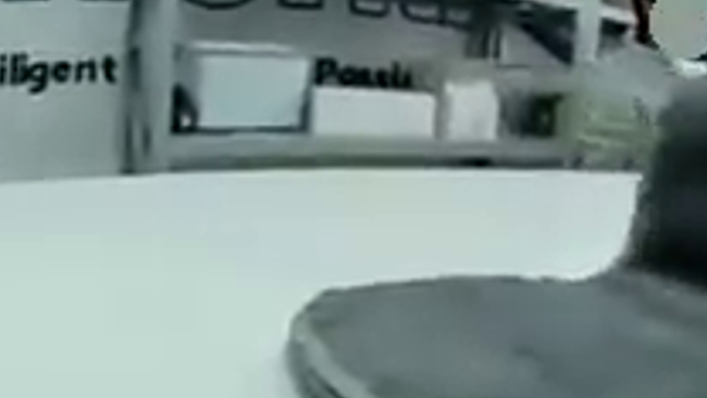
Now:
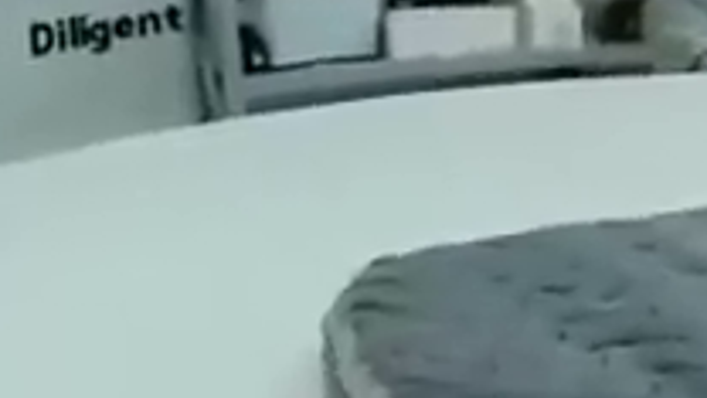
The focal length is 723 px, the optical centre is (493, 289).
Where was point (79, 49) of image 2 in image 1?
[17, 87]
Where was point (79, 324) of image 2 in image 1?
[41, 319]
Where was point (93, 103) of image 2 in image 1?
[23, 143]
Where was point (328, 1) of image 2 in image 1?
[258, 71]
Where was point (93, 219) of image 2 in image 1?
[43, 242]
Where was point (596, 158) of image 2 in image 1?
[486, 235]
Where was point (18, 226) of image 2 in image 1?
out of view
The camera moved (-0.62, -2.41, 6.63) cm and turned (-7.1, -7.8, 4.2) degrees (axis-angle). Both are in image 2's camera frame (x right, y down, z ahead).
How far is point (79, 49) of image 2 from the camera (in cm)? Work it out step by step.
Same point in image 1: (17, 87)
Lens distortion: too large to triangulate
Depth ~ 198.7 cm
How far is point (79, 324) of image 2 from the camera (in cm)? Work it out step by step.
Same point in image 1: (41, 319)
Lens distortion: too large to triangulate
Depth ~ 26.2 cm
